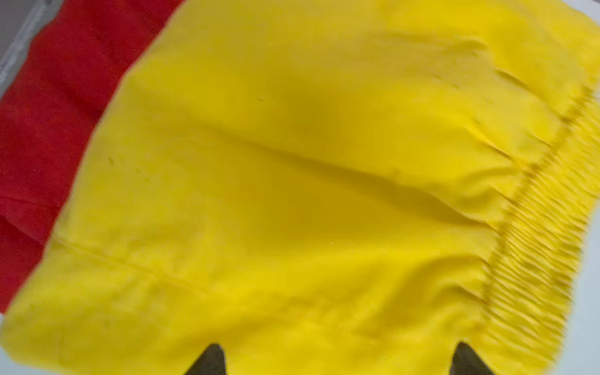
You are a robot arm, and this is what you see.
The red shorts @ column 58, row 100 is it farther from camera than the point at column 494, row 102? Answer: yep
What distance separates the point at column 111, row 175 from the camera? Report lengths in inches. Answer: 6.9 in
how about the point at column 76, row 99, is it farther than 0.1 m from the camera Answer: yep
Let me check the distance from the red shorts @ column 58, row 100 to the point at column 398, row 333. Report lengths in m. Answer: 0.213 m
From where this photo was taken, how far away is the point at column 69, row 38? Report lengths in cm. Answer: 20.8 cm
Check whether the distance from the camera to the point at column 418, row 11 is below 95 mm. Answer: nope
